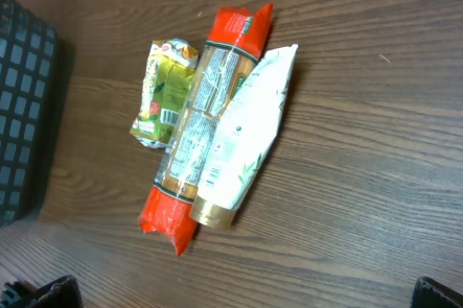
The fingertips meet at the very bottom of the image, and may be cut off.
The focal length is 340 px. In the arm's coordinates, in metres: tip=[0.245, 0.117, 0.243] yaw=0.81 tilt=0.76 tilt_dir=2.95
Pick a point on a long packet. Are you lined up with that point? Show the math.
Long packet: at (237, 39)
Where the gripper would land if it went straight down: (368, 254)
Gap right in the image ≈ -0.124 m
Gap up in the image ≈ 0.236 m
Image right, in the arm's axes = (cos(yaw), sin(yaw)) = (cos(0.81), sin(0.81)) = (0.689, 0.724)
Image up, in the arm's axes = (-sin(yaw), cos(yaw)) = (-0.724, 0.689)
Move = gap right × image right + gap up × image up = -0.124 × (0.689, 0.724) + 0.236 × (-0.724, 0.689) = (-0.256, 0.073) m
Target = tip + move = (0.245, 0.117) + (-0.256, 0.073) = (-0.011, 0.190) m
Distance to move = √((-0.256)² + 0.073²) = 0.266 m
Lined up (within 0.02 m)? 0.266 ≥ 0.02, so no
